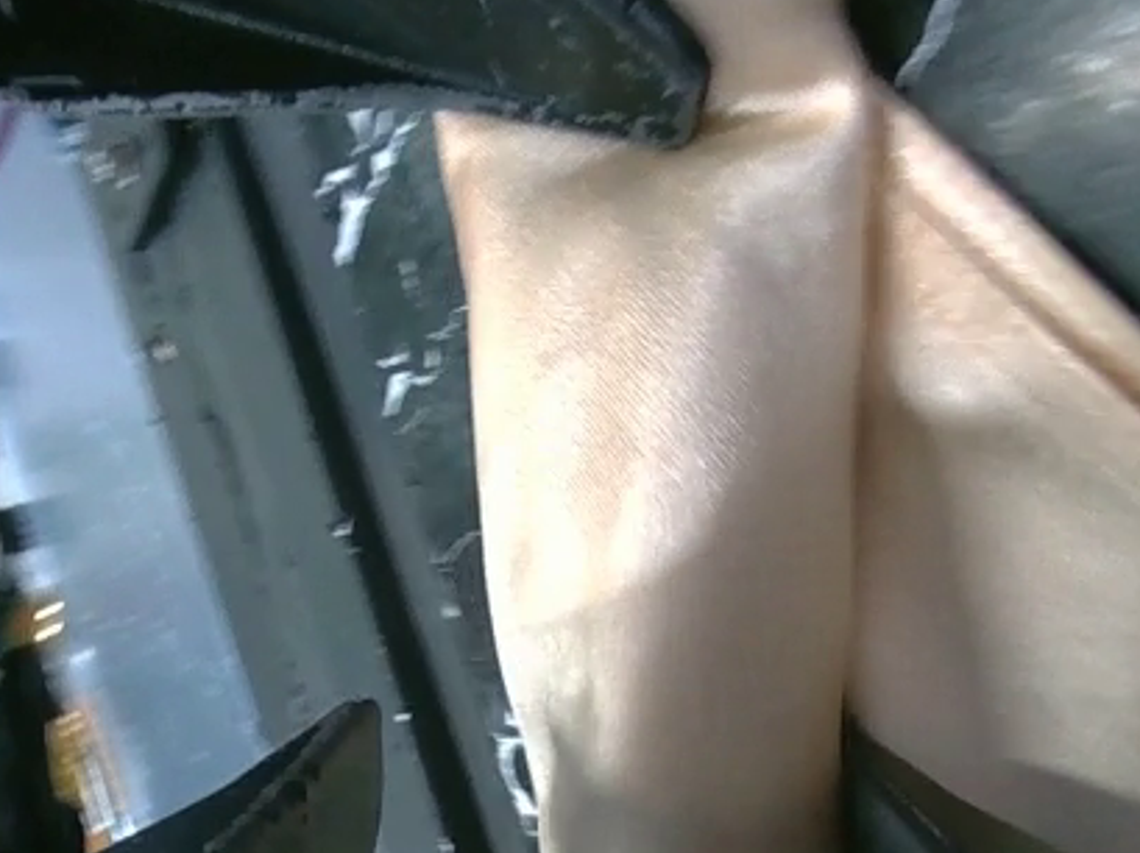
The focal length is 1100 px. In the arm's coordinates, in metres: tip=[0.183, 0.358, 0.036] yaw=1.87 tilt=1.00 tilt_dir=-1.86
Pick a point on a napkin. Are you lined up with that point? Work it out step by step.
Napkin: at (667, 525)
Spot straight below the gripper: (580, 733)
Error right in the image ~ 0.018 m
Error up in the image ~ 0.035 m
Image right, in the arm's axes = (cos(yaw), sin(yaw)) = (cos(1.87), sin(1.87)) = (-0.295, 0.956)
Image up, in the arm's axes = (-sin(yaw), cos(yaw)) = (-0.956, -0.295)
Move = error right * image right + error up * image up = 0.018 * (-0.295, 0.956) + 0.035 * (-0.956, -0.295) = (-0.039, 0.007) m
New position = tip + move = (0.183, 0.358) + (-0.039, 0.007) = (0.144, 0.365) m
Distance to move = sqrt((-0.039)**2 + 0.007**2) = 0.040 m
Lined up (within 0.02 m)? 0.040 >= 0.02, so no
